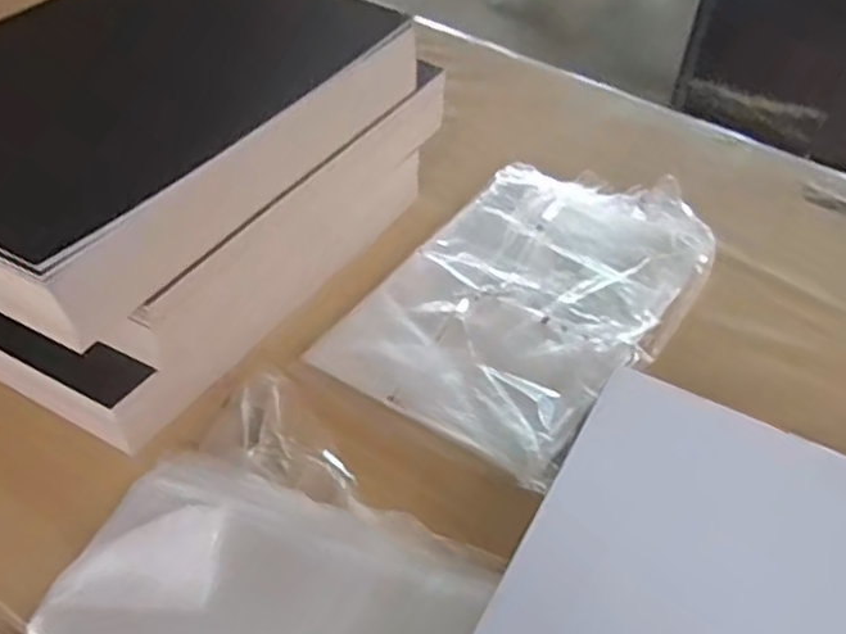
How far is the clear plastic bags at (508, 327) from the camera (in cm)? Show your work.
Endpoints: (671, 179), (451, 437)
Actual size ≈ 30.4 cm
Size in the image = sqrt((671 - 451)^2 + (437 - 179)^2) = 339 px
Focal length ≈ 780 px
Distance from the camera = focal length * actual size / size in the image = 780 * 30.4 / 339 = 69.9 cm
